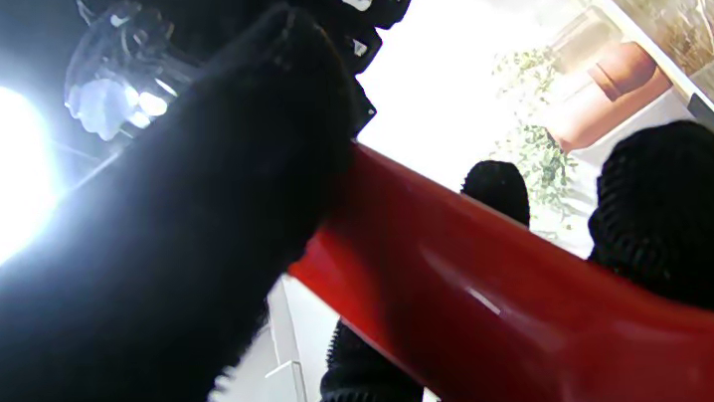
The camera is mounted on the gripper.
I'd like the distance from the camera to the spot at pixel x=593, y=61. Measure in centimetres.
Answer: around 67.9 centimeters
Range to the spot at pixel x=620, y=32, in centimetres?
Answer: around 66.7 centimeters
Which one is deeper in the image, the spot at pixel x=465, y=138 or the spot at pixel x=104, y=22?
Answer: the spot at pixel x=465, y=138
At what distance from the camera does the spot at pixel x=669, y=90 appear, in centimetres?
Answer: around 60.8 centimeters
What depth does the camera see the spot at pixel x=651, y=101 at, in centimetres?
Answer: around 61.6 centimeters
